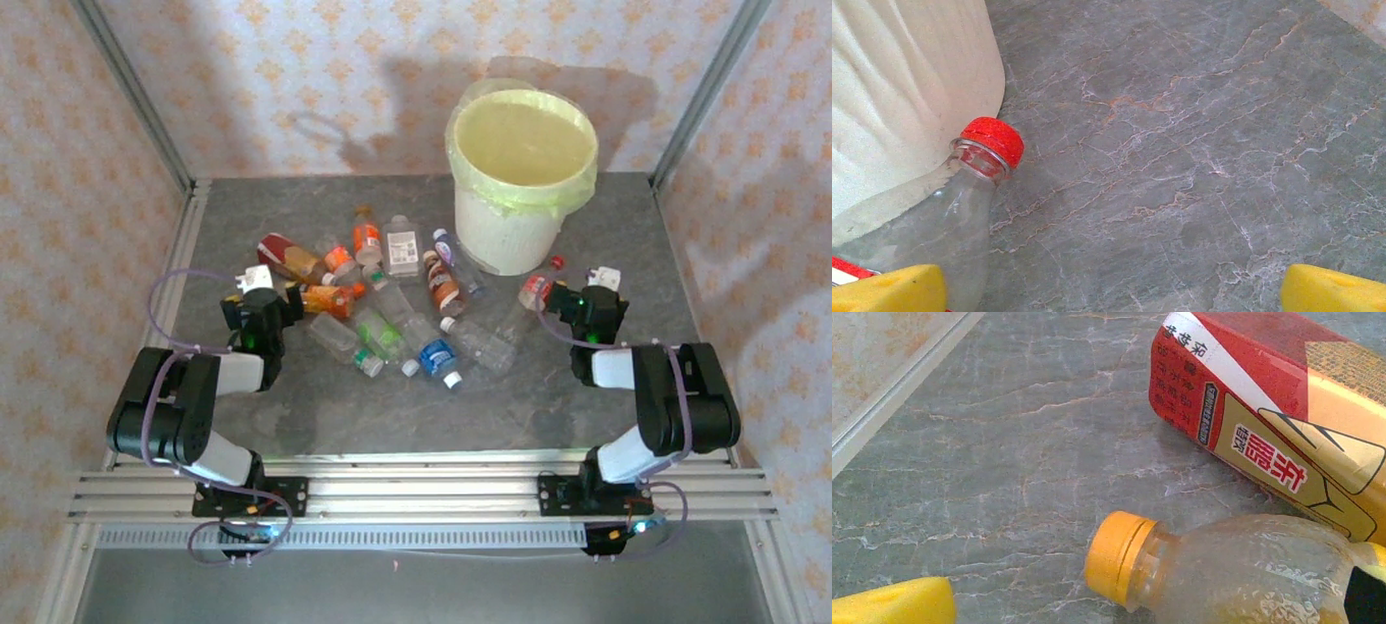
### In the tool frame, where vertically is the orange-capped bottle at (1231, 592) compared with the gripper's line of pointing in millimetres?
Down by 16 mm.

### How far apart sideways are the gripper tips and the orange-capped bottle at (1231, 592), and in what direction in millimetres?
Right by 23 mm.

### How far left or right of the fingertips is the red-labelled bottle at (1261, 602) in millimetres?
Right by 31 mm.

